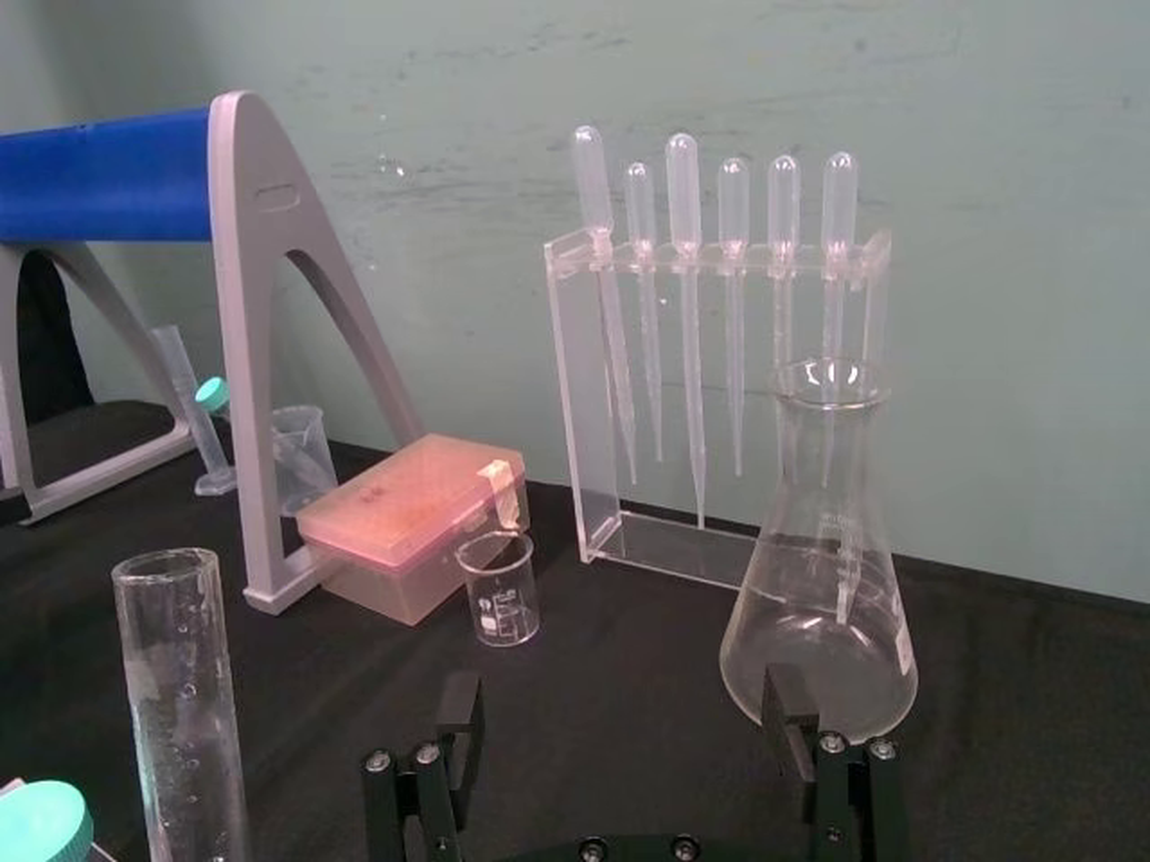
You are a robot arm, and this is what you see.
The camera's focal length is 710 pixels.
### the small plastic cup near (x=493, y=561), width
(Unit: mm) Number only.
34

### How long is the small plastic cup near (x=493, y=561) at its longest point, in mm? Number only.
59

### Please determine how far apart the small plastic cup near (x=493, y=561) and the conical flask near (x=820, y=606) are. (Unit: mm) Number only.
167

### Identify the one closer to the camera: the small plastic cup near (x=493, y=561) or the conical flask.
conical flask

